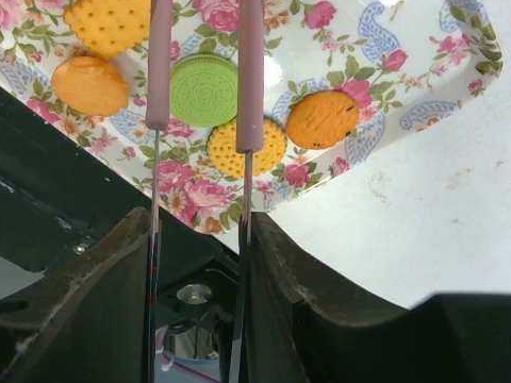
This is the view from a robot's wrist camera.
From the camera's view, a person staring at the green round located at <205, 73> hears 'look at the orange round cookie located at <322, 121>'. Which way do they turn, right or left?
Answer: right
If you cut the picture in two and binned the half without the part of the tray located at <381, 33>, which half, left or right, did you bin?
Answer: left
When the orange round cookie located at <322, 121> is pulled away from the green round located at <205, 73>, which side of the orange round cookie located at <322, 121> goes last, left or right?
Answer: left
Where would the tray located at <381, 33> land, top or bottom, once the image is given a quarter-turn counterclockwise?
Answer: top
